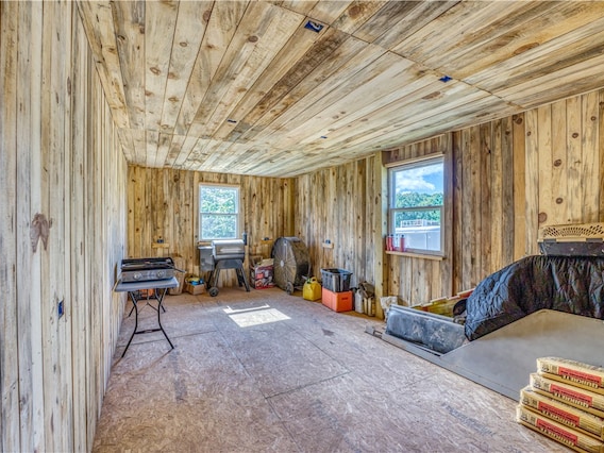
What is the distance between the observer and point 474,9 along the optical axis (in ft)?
4.64

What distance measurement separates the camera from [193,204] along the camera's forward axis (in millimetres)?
5798

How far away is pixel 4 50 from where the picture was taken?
0.64 m

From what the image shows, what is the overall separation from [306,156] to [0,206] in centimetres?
410

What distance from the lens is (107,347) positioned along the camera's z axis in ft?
7.97

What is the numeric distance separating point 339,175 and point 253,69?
3536 millimetres

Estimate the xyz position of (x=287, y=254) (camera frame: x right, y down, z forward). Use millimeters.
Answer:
(-319, 584, 5890)

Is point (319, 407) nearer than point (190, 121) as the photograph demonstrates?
Yes

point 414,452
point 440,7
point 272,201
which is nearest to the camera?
point 440,7

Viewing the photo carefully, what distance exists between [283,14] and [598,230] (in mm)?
2722

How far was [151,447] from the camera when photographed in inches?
68.3

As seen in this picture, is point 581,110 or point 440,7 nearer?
point 440,7

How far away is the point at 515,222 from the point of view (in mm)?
2909

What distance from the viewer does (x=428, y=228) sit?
12.5 feet

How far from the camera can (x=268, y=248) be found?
6633 mm

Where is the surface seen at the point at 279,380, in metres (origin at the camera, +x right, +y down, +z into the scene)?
(-0.21, 1.38, 2.52)

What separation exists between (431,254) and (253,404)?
2.73 meters

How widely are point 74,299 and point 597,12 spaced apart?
2939mm

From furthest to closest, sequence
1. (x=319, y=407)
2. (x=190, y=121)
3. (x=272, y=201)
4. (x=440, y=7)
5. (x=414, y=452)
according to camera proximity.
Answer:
1. (x=272, y=201)
2. (x=190, y=121)
3. (x=319, y=407)
4. (x=414, y=452)
5. (x=440, y=7)

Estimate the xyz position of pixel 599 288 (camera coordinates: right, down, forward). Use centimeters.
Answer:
(214, 45, 217)

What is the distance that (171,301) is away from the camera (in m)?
4.94

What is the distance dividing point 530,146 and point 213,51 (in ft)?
9.61

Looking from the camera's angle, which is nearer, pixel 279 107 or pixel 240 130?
pixel 279 107
